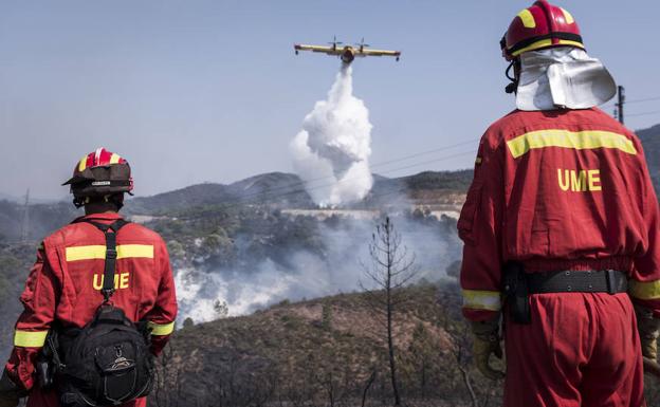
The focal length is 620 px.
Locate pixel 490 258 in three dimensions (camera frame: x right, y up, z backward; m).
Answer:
(0.66, -0.23, -2.55)

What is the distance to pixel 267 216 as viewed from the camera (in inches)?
3002

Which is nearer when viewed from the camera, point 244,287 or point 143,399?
point 143,399

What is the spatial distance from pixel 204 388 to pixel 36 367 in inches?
642

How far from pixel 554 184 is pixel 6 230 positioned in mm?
86845

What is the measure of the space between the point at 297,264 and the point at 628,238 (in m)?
57.1

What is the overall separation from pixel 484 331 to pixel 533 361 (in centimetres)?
25

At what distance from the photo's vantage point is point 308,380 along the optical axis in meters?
18.9

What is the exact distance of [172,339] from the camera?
74.6 ft

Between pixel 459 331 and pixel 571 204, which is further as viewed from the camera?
pixel 459 331

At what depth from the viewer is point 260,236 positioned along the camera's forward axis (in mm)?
65438

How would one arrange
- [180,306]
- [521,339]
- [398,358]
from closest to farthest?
[521,339], [398,358], [180,306]

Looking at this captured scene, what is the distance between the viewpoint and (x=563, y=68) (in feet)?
9.00

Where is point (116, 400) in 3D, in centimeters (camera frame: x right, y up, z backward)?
(-111, -102, -321)

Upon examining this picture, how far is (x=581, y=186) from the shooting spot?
258 centimetres

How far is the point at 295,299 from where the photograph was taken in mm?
48156

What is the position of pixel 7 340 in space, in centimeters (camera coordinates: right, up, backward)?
(-1460, -623, -2802)

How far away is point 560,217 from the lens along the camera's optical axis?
250 cm

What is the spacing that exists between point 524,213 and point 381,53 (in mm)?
62068

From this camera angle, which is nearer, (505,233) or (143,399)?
(505,233)

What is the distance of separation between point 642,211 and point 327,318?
22.6m

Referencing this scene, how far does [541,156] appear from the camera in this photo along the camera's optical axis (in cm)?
258

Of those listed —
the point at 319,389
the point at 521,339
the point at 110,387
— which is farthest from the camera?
the point at 319,389
